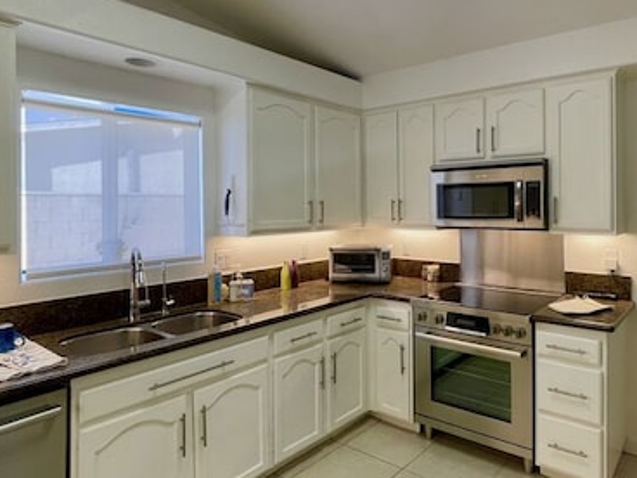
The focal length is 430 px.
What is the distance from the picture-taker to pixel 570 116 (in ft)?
7.41

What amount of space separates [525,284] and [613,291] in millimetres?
540

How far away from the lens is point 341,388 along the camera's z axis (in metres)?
2.87

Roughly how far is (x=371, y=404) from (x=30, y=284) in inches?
81.2

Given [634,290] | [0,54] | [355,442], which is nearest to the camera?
[0,54]

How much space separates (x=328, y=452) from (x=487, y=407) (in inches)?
39.4

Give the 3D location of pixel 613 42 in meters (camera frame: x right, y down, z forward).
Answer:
(1.63, -1.08, 2.05)

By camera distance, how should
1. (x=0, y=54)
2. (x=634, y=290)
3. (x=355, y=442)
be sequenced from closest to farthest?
(x=0, y=54), (x=634, y=290), (x=355, y=442)

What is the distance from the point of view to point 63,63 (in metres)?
2.38

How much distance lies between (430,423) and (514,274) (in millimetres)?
1116

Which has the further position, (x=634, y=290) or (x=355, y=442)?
(x=355, y=442)

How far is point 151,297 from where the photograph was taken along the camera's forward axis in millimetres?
2749

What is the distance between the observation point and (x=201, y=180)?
2938mm

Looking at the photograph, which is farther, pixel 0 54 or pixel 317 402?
pixel 317 402

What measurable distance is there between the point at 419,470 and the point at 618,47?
8.55ft

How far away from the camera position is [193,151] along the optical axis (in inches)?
115

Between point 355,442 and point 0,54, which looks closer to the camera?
point 0,54

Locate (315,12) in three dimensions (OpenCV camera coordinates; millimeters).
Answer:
(4, -1431, 2659)

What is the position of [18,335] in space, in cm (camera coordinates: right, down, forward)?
(-123, 39, 215)

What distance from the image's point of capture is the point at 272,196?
9.45 feet

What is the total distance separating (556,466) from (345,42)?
286 cm

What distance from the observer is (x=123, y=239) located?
2671 millimetres

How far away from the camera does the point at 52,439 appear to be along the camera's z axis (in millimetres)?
1829
